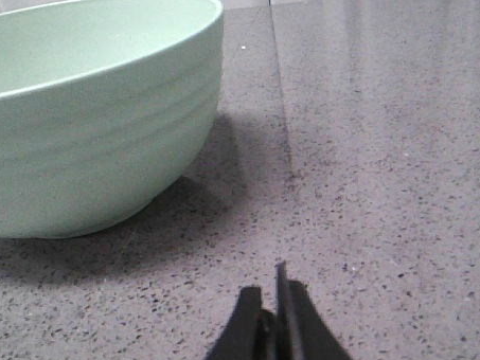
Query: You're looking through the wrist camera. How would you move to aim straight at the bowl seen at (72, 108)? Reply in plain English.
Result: Aiming the tool tip at the bowl seen at (72, 108) without moving forward requires 7.6 centimetres left and 2.7 centimetres up.
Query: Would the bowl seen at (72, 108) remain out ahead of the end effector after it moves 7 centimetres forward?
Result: yes
